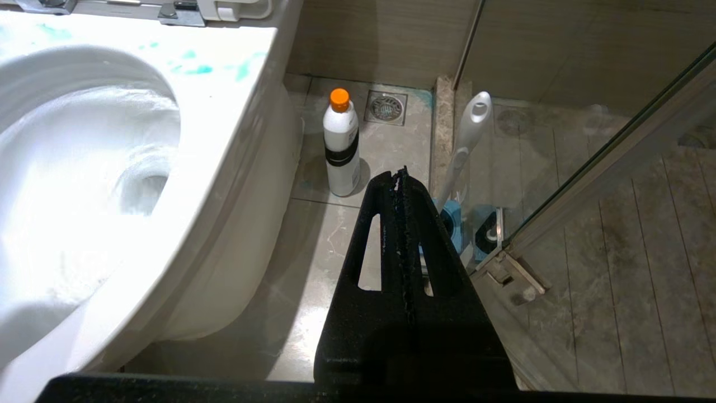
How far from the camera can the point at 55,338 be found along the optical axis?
28.2cm

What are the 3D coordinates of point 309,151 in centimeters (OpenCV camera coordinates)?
(-12.5, -12.5, 86.7)

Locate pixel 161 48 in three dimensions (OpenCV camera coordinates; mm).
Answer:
(-244, -190, 434)

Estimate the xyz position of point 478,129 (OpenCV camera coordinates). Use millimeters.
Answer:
(120, -77, 366)

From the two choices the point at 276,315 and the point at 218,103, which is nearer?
the point at 218,103

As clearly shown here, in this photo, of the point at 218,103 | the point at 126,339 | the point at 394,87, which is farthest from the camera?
the point at 394,87

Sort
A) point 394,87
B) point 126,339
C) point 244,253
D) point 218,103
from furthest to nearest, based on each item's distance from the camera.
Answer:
1. point 394,87
2. point 244,253
3. point 218,103
4. point 126,339

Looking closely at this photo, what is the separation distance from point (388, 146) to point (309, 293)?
39.6 centimetres

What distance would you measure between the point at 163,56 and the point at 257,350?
0.520m

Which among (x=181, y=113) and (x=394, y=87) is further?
(x=394, y=87)

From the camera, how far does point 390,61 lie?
2.911 feet

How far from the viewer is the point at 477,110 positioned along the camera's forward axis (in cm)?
36.0

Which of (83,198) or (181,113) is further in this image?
(83,198)

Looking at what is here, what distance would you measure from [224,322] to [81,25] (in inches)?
19.52

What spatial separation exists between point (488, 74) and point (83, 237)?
0.788 meters

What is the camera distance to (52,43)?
43.3cm

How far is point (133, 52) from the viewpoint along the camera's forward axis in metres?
0.431

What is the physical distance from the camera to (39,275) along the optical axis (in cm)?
45.5

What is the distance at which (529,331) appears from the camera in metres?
0.683

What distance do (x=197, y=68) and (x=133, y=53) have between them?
0.281 feet

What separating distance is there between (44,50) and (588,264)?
0.961 metres

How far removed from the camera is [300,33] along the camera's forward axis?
84.6cm

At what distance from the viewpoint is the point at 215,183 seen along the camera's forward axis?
36.6 centimetres
